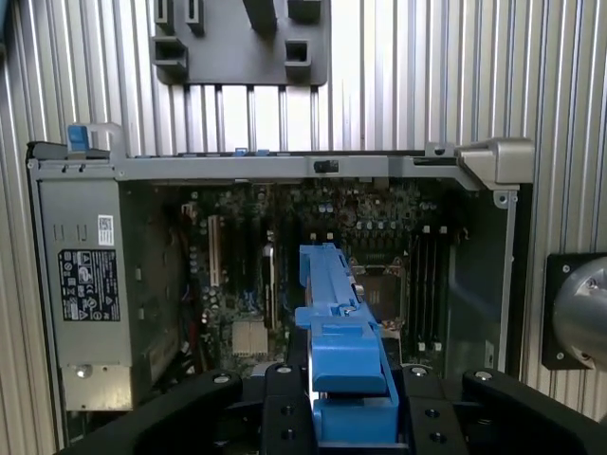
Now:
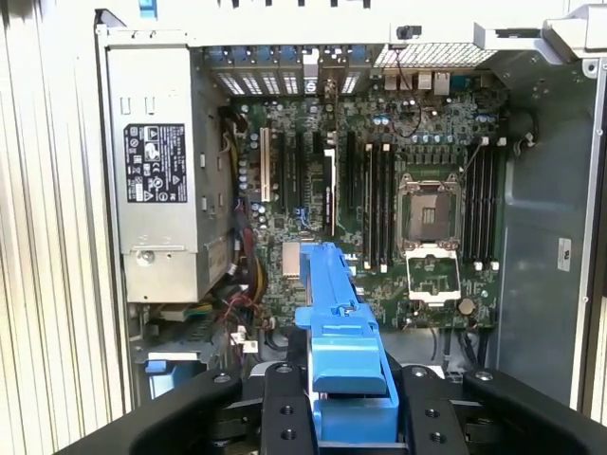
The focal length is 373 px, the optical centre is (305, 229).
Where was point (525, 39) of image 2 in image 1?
[442, 166]
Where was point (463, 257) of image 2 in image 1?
[408, 336]
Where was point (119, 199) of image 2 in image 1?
[55, 318]
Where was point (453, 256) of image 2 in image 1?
[397, 336]
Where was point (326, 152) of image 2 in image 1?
[266, 248]
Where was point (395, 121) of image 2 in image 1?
[341, 207]
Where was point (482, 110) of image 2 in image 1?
[425, 196]
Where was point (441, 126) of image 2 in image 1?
[385, 212]
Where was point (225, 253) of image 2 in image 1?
[174, 338]
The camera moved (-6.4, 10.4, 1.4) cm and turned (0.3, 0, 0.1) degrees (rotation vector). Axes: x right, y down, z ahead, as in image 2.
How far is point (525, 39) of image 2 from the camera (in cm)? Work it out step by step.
Same point in image 1: (442, 166)
Lens distortion: small
With the camera's turn undone = (442, 166) rotated by (-0.3, 0, -0.1) degrees = (442, 168)
Disparity in y = 168 − 39 = 129 px
Pixels from centre = 168 − 229 = -61 px
Depth = (focal length × move down − pixels from centre × move ahead) / disparity = (373 × 10.4 − (-61) × 1.4) / 129 = (3879.2 − (-85.4)) / 129 = 3964.6 / 129 = 30.7 cm
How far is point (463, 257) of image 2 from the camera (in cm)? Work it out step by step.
Same point in image 1: (408, 336)
Lens distortion: small
With the camera's turn undone = (408, 336) rotated by (-0.3, 0, -0.1) degrees = (408, 338)
Disparity in y = 338 − 257 = 81 px
Pixels from centre = 338 − 229 = 109 px
Depth = (focal length × move down − pixels from centre × move ahead) / disparity = (373 × 10.4 − 109 × 1.4) / 81 = (3879.2 − 152.6) / 81 = 3726.6 / 81 = 46.0 cm
